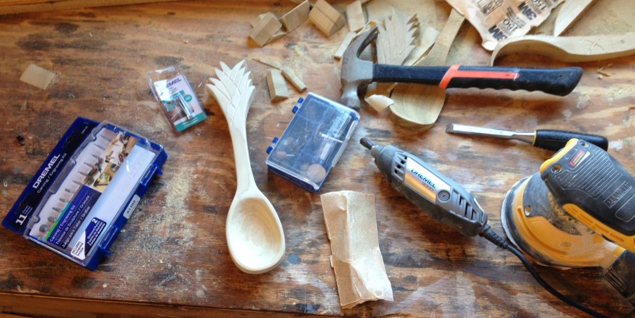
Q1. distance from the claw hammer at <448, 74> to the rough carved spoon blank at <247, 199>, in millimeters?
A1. Best guess: 315 millimeters.

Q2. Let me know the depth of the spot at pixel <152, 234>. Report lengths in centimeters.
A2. About 75.3 centimeters from the camera.

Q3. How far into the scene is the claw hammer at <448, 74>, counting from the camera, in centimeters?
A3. Depth: 77.6 centimeters.

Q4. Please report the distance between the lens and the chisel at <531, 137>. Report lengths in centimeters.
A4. About 75.0 centimeters.

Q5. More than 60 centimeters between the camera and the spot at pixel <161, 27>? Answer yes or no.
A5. yes

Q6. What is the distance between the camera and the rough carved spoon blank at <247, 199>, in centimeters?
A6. 74.4 centimeters or so.

